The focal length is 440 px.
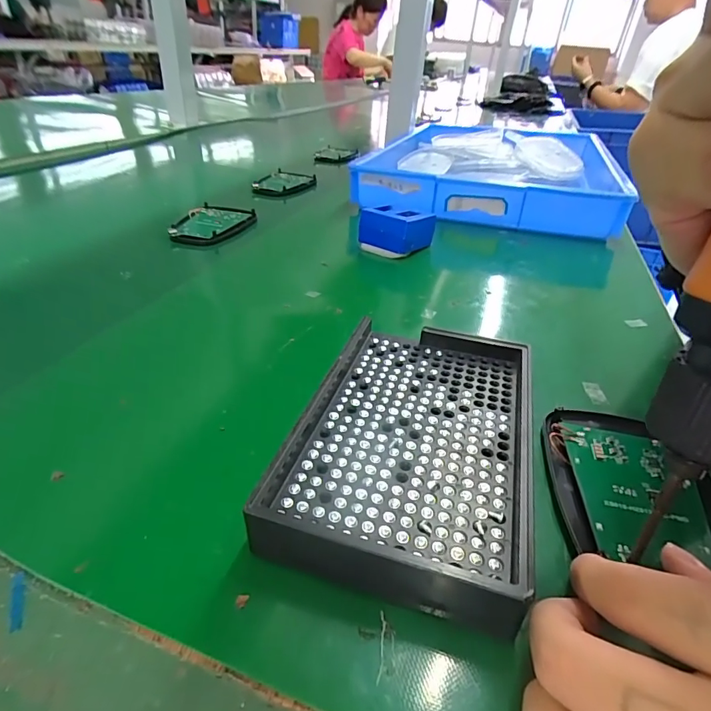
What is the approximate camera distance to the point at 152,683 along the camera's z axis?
121mm

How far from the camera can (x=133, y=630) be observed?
0.434 feet

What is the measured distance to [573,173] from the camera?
0.608m

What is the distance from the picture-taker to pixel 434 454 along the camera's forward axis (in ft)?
0.577

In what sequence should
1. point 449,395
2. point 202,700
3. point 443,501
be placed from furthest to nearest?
point 449,395, point 443,501, point 202,700

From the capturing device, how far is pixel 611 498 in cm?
17.2

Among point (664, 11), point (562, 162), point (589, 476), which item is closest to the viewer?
point (589, 476)

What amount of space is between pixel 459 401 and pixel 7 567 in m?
0.182

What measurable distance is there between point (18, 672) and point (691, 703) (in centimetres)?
16.5

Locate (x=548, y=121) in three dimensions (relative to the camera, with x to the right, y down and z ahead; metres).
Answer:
(0.696, -0.844, 1.577)

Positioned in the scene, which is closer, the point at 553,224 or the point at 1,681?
the point at 1,681

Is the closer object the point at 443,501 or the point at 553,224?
the point at 443,501

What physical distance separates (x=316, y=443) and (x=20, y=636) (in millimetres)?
108

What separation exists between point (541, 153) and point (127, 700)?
724mm

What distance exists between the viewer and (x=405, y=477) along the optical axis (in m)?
0.166

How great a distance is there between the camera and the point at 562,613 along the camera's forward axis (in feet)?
0.391

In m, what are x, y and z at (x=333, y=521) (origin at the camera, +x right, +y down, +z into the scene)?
(-0.007, 0.057, 0.149)

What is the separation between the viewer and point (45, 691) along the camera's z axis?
0.118 meters

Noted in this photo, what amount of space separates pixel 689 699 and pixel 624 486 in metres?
0.100

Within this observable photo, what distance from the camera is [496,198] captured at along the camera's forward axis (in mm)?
443

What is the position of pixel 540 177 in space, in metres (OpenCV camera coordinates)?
(0.255, -0.244, 0.602)

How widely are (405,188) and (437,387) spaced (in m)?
0.326

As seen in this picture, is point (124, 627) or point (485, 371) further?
point (485, 371)
